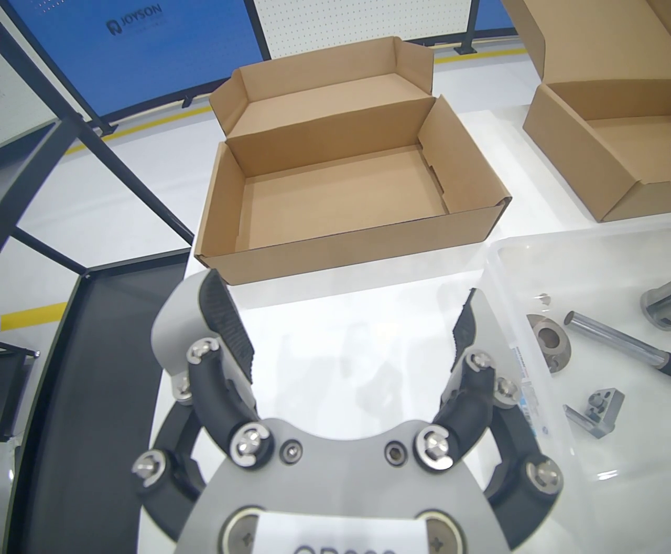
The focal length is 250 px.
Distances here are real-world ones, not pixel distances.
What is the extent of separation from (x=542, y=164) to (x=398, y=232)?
276 mm

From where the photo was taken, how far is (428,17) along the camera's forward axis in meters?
1.47

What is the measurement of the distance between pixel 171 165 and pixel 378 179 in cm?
124.9

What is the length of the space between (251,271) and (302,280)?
0.06m

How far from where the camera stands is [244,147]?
0.36 m

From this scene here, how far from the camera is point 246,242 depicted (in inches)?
13.58

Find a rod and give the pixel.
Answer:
[614, 337]

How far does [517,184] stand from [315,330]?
33.6 centimetres

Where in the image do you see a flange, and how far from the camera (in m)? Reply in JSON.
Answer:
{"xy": [551, 339], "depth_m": 0.221}

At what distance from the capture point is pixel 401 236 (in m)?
0.27

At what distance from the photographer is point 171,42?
152.8 centimetres

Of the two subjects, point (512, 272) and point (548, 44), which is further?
point (548, 44)

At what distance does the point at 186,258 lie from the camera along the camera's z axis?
52.1 cm

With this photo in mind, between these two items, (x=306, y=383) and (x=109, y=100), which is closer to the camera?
(x=306, y=383)

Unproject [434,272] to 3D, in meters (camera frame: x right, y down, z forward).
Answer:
(0.128, -0.007, 0.287)

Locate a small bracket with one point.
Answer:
[598,408]

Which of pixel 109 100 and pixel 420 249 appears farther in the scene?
pixel 109 100

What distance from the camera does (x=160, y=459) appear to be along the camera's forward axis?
0.07 metres

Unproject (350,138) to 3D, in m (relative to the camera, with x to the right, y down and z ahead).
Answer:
(0.041, -0.210, 0.373)

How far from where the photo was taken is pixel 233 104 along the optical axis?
1.355 feet
